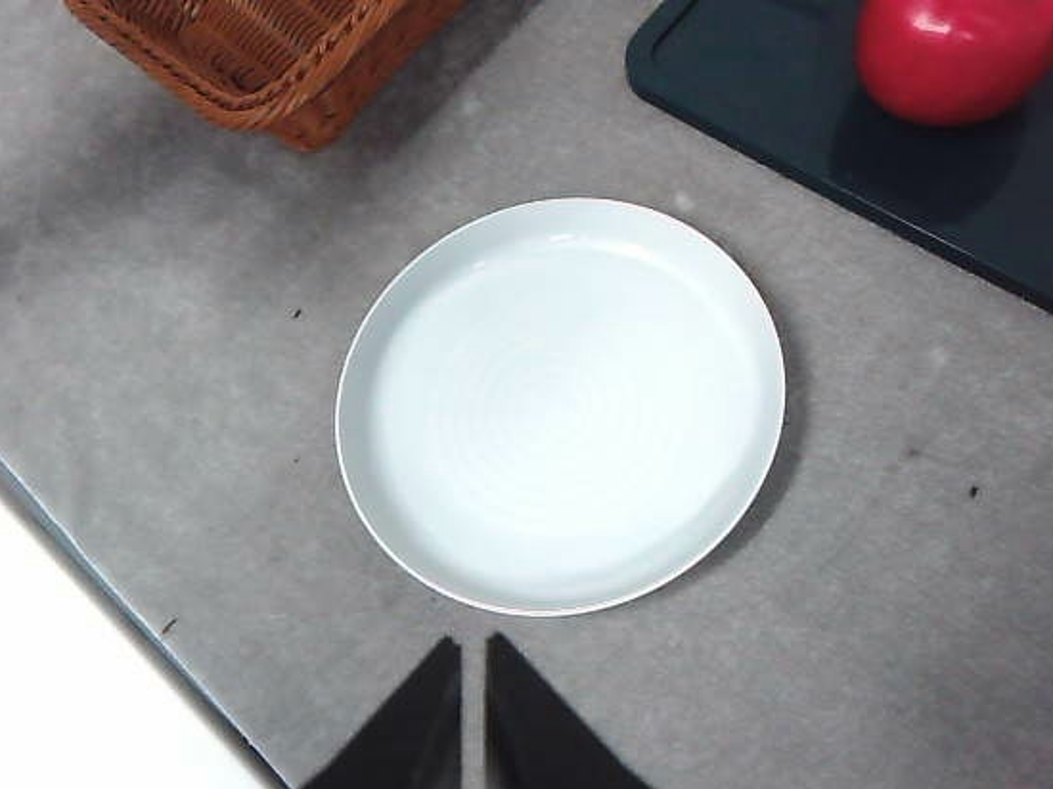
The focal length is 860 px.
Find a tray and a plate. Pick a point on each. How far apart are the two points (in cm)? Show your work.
Tray: at (799, 98), depth ≈ 38.6 cm
Plate: at (563, 403), depth ≈ 36.8 cm
Gap in the image plane ≈ 17.3 cm
Depth gap = 38.6 - 36.8 = 1.8 cm
Distance = √(gap in the image plane² + depth gap²) = √(17.3² + 1.8²) = 17.4 cm
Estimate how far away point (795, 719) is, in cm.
30.8
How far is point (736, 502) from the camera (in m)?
0.33
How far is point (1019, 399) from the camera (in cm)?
32.4
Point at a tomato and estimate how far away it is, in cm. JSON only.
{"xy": [956, 50], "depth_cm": 31.7}
